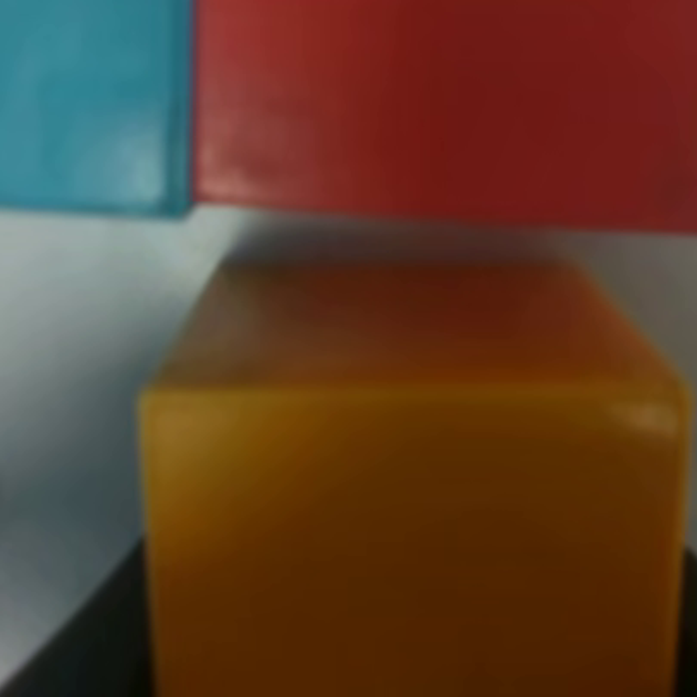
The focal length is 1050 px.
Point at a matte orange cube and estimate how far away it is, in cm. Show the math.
Position in the image: (413, 472)
Endpoints: (145, 481), (685, 481)
Apparent size = 685 - 145 = 540 px
Actual size ≈ 4.5 cm
Depth = focal length · actual size / apparent size = 1050 · 4.5 / 540 = 8.8 cm
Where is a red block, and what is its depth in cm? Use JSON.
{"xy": [494, 47], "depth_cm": 8.4}
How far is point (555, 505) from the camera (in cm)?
8.8
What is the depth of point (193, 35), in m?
0.082
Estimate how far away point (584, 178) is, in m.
0.085
